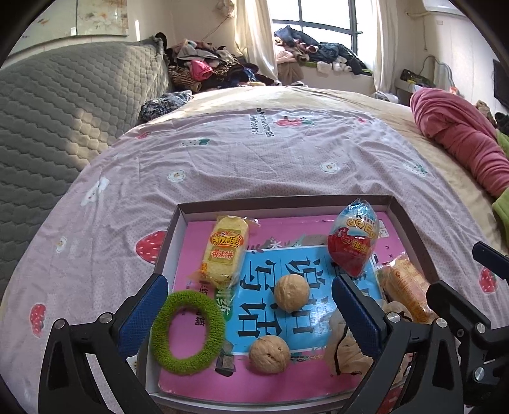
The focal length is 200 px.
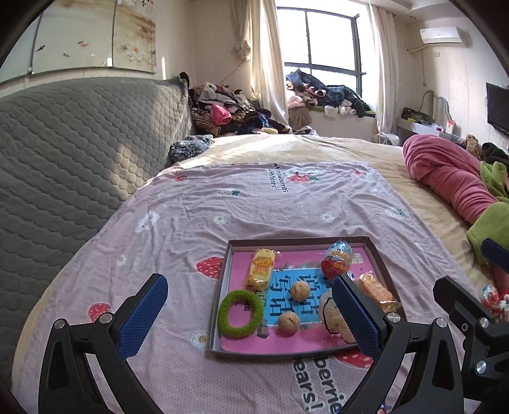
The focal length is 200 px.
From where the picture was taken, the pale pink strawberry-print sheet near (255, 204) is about 54.6cm away.
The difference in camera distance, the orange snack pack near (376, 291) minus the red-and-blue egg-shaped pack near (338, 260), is -5.3cm.
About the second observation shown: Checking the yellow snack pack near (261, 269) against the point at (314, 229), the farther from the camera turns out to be the point at (314, 229).
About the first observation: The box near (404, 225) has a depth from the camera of 20.7cm.
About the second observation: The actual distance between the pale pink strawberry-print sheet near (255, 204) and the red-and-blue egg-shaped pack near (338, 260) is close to 29.5cm.
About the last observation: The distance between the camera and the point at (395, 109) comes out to 203.6cm.
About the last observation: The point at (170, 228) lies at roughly 48.3cm from the camera.
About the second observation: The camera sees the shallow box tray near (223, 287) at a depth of 32.3cm.
